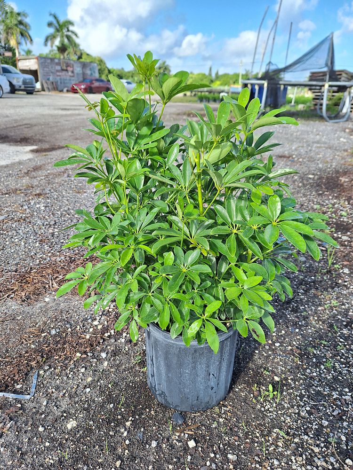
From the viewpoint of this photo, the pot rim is 1.3 m away.
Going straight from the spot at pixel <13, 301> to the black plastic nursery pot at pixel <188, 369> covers 1.0 m.
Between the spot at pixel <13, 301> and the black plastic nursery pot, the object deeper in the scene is the spot at pixel <13, 301>.
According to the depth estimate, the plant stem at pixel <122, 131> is 1.2 m from the camera.
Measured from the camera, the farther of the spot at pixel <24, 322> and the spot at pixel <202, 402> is the spot at pixel <24, 322>.
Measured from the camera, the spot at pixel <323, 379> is 1.6 m away.
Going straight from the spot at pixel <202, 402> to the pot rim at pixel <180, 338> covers 0.3 m.
